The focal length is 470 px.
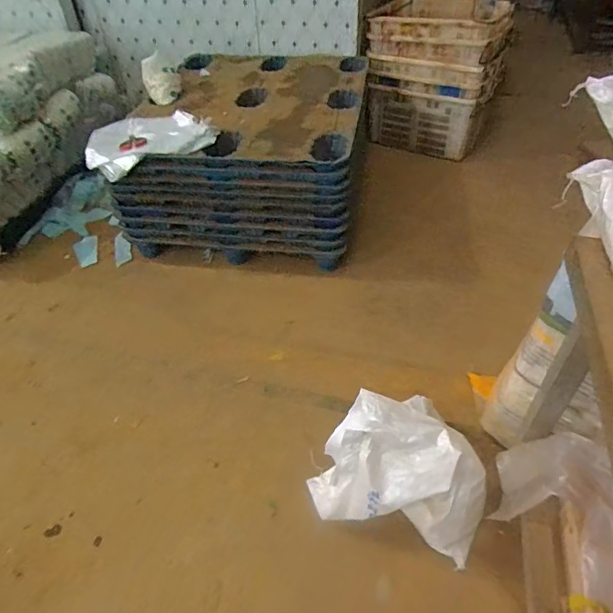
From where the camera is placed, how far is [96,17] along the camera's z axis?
6.924 feet

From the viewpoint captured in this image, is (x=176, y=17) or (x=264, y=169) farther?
(x=176, y=17)

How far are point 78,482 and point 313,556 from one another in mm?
725

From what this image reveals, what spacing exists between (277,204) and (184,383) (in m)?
0.763

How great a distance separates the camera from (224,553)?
123.1 cm

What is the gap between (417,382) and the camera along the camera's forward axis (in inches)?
67.77

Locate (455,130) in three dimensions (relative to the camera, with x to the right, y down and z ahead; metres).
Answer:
(0.786, -0.928, 2.457)

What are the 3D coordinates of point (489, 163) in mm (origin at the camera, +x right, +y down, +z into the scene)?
(995, -777, 2539)

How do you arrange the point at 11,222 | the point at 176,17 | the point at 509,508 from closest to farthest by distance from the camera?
the point at 509,508 < the point at 11,222 < the point at 176,17

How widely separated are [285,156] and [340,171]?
21.4 cm

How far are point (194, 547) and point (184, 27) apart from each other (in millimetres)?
2223

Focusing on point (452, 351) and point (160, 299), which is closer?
point (452, 351)

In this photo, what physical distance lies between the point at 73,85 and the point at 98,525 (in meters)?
1.715

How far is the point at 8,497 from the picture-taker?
1352 mm

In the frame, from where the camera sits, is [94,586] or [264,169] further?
[264,169]

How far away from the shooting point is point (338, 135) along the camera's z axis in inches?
67.97

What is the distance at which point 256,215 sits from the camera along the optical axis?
1882 millimetres

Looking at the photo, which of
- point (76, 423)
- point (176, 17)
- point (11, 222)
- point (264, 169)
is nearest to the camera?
point (76, 423)

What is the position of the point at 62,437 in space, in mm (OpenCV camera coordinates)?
(-786, 423, 1504)

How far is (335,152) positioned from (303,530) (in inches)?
49.88

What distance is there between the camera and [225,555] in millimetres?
1226

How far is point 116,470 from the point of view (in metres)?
1.426

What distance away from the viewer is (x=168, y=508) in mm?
1338
